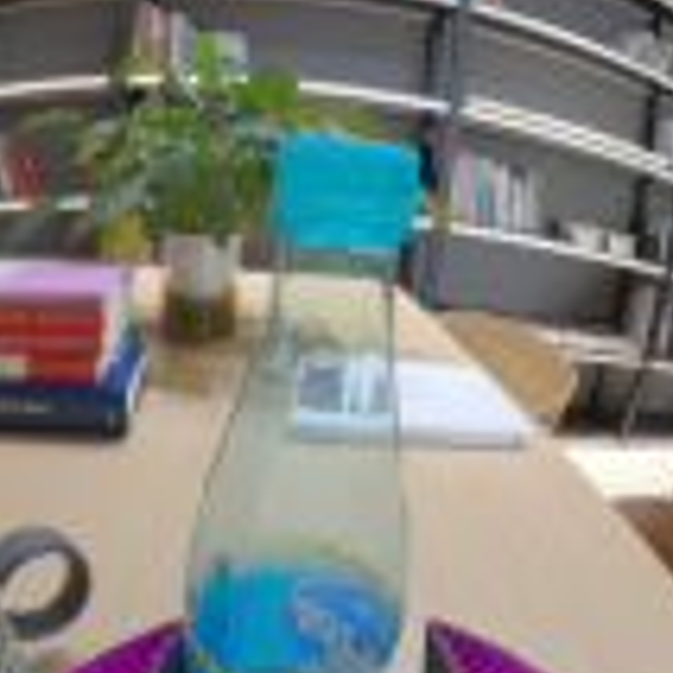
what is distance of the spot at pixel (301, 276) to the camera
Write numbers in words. Eleven centimetres.
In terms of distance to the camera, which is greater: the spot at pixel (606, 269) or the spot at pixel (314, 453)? The spot at pixel (606, 269).
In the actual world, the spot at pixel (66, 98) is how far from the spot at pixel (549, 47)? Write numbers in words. One hundred eighty-five centimetres.
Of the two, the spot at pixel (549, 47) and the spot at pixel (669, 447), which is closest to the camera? The spot at pixel (549, 47).
